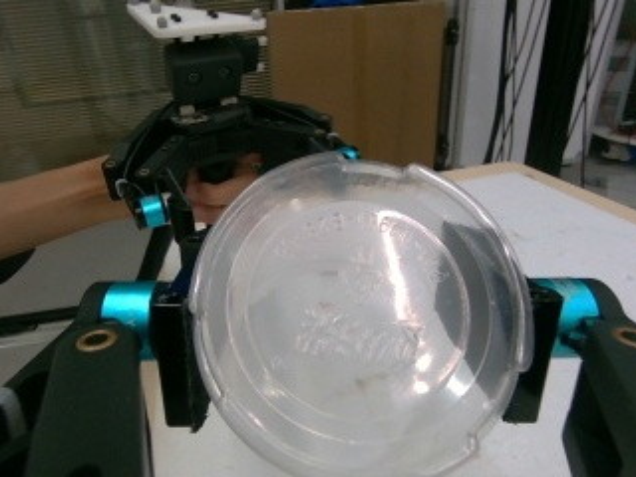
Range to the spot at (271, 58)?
159.7 cm
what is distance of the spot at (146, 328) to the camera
8.1 cm
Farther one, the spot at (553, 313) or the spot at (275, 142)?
the spot at (275, 142)
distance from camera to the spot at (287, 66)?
162.6 cm
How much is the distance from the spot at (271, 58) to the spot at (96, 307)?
166.9 cm
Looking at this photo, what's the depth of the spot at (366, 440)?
7.7 cm
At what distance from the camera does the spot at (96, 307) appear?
8.1 cm
